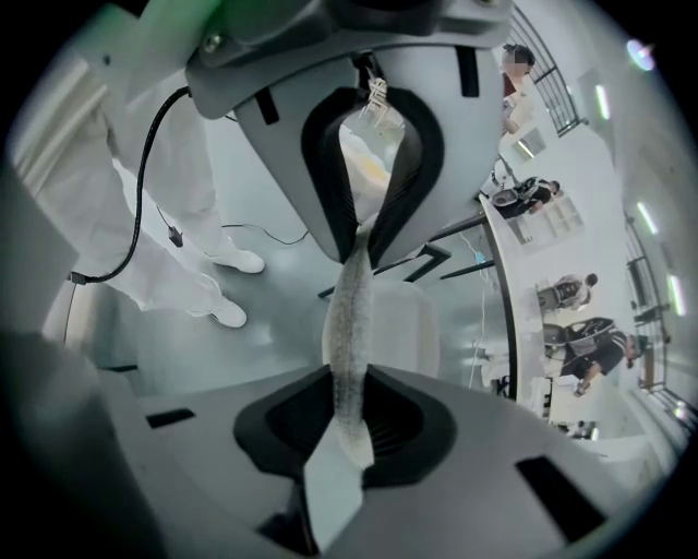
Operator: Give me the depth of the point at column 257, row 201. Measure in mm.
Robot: It's roughly 908mm from the lens.
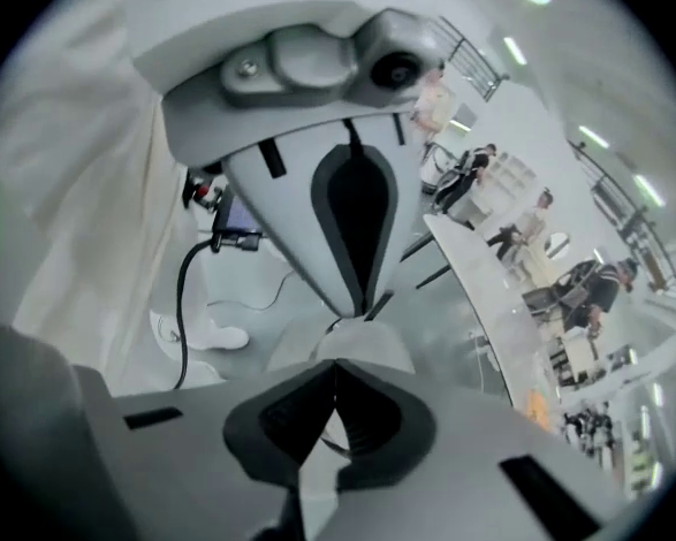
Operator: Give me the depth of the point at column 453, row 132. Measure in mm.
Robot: It's roughly 4658mm from the lens.
